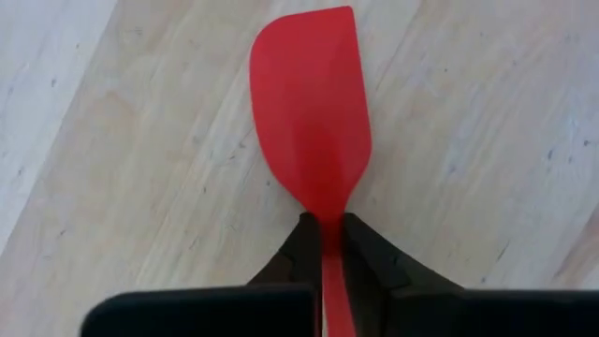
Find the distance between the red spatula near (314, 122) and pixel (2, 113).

Best guess: 0.08 m.

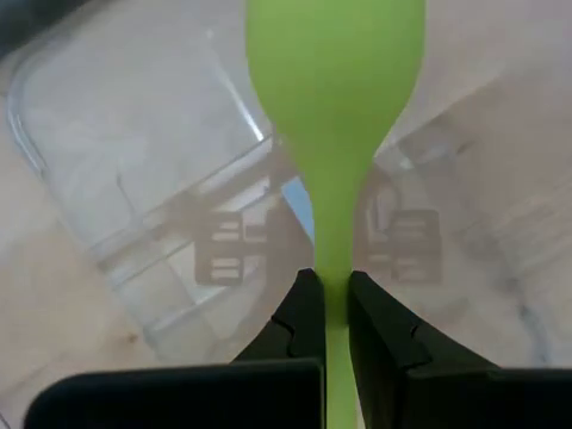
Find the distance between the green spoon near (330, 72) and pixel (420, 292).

Best guess: 0.10 m.

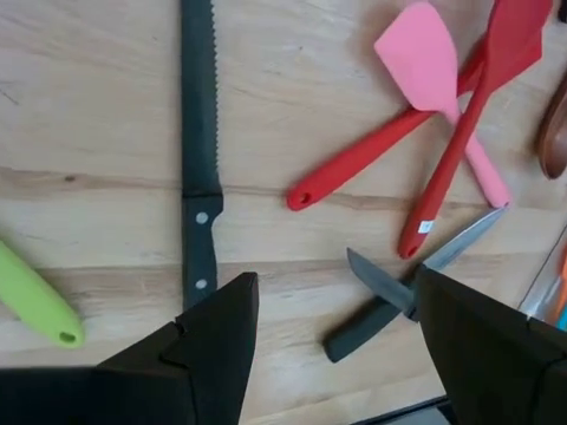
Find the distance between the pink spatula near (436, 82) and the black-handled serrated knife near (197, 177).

Best guess: 0.14 m.

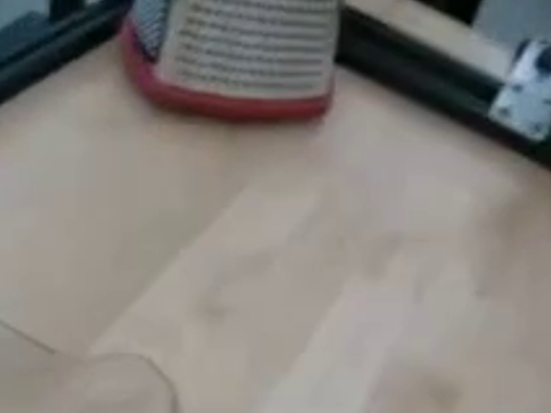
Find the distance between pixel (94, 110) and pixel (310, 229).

Best guess: 0.17 m.

